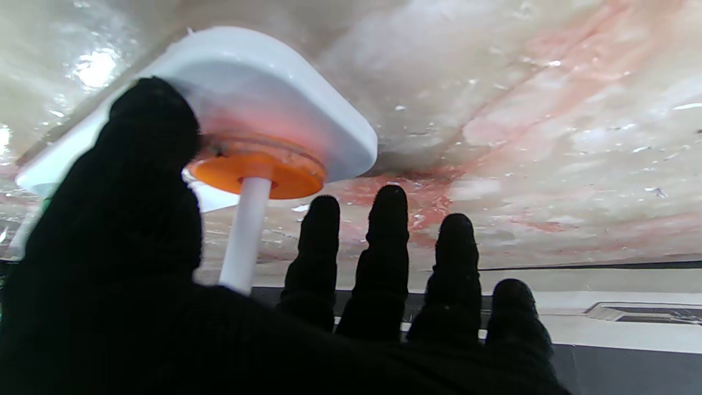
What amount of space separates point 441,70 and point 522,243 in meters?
0.281

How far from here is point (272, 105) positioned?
0.304 ft

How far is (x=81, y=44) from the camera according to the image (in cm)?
8.9

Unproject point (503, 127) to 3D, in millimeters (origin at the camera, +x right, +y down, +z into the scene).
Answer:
(63, -28, 125)

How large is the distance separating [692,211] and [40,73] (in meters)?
0.385

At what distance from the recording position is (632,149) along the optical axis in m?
0.141

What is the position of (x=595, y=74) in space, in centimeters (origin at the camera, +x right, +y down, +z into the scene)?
(8.0, -3.9, 9.7)

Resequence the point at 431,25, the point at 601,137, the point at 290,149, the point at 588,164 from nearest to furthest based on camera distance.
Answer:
1. the point at 431,25
2. the point at 290,149
3. the point at 601,137
4. the point at 588,164

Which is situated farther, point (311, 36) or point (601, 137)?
point (601, 137)

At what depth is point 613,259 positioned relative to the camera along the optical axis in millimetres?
386

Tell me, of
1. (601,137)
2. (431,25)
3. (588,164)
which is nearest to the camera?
(431,25)

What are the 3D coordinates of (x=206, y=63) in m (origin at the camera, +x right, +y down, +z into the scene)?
(-0.039, -0.035, 0.080)

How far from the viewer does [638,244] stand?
1.009 ft

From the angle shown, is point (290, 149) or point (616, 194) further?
point (616, 194)

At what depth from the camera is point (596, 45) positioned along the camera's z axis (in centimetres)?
8.7

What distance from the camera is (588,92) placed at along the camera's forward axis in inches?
4.16

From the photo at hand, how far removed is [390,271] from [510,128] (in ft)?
0.256

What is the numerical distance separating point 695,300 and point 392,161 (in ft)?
1.482

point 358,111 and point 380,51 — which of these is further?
point 358,111

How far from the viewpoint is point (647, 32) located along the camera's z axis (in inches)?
3.24

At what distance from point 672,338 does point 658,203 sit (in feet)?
0.853

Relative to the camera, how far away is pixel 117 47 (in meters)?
0.090

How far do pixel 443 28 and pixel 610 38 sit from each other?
0.161ft
